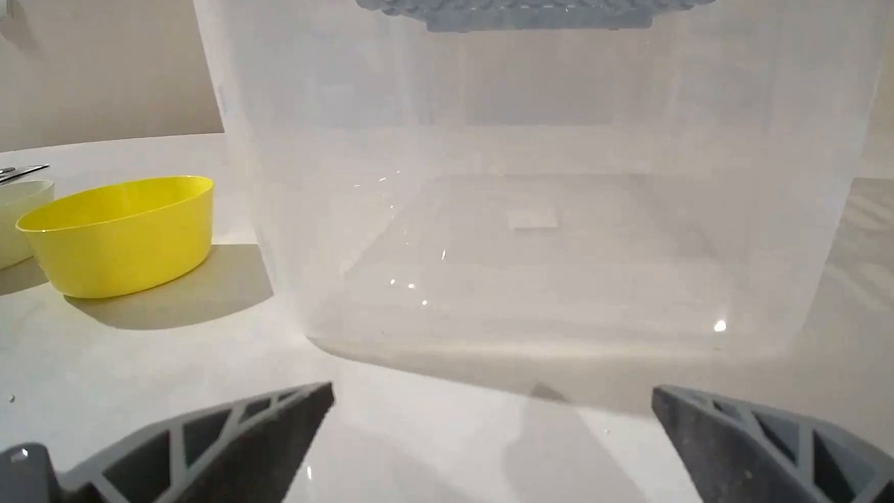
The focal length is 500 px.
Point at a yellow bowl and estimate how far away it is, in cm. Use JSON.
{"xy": [122, 238], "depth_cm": 24.0}
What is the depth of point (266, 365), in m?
0.20
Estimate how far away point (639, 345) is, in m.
0.21
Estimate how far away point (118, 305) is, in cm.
25.0
